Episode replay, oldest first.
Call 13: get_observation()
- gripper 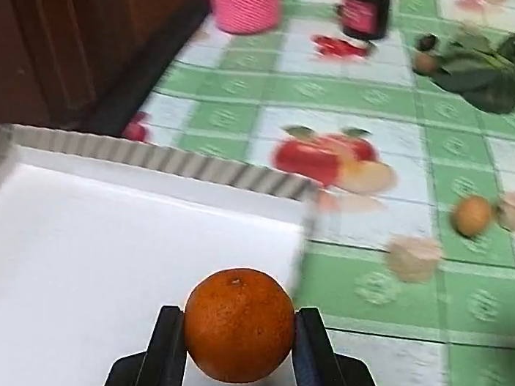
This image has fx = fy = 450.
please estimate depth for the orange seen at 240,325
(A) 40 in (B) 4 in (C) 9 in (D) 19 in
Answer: B
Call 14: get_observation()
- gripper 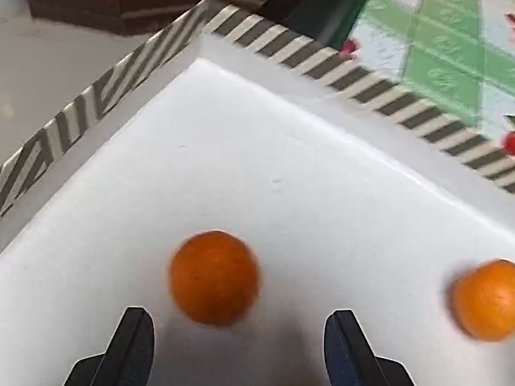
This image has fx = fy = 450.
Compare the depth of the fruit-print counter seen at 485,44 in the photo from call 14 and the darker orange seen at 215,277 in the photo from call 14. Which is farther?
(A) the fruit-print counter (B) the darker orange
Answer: A
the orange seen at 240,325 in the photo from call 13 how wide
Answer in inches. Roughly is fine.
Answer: 1 in.
